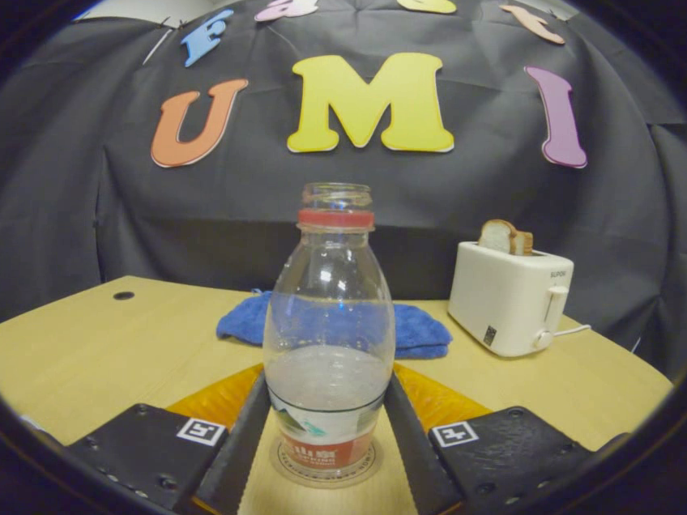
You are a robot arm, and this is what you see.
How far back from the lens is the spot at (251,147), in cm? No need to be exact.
It's roughly 54 centimetres from the lens.

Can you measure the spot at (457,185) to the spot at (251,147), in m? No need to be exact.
Around 0.47 metres, point to point.

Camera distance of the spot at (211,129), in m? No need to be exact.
About 0.55 metres.

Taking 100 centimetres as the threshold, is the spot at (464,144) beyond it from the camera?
No

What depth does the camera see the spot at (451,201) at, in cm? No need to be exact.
The spot at (451,201) sits about 48 centimetres away.

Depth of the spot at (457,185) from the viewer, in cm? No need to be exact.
About 47 centimetres from the camera.

